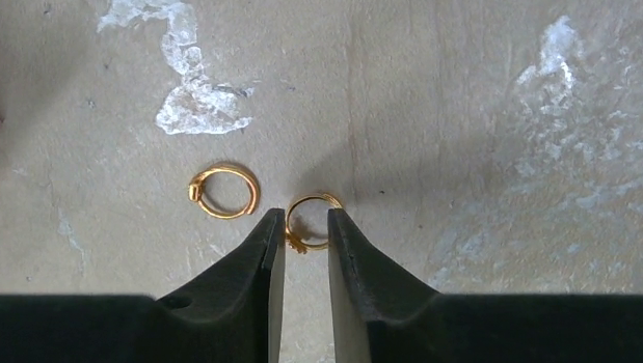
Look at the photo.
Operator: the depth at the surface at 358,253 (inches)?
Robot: 4.0
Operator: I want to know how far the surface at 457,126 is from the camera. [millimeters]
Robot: 144
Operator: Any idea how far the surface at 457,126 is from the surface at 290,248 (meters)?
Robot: 0.074
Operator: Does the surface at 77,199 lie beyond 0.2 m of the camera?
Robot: No.
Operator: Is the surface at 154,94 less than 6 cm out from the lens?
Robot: No.
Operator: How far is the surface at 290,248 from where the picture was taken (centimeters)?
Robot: 17.0
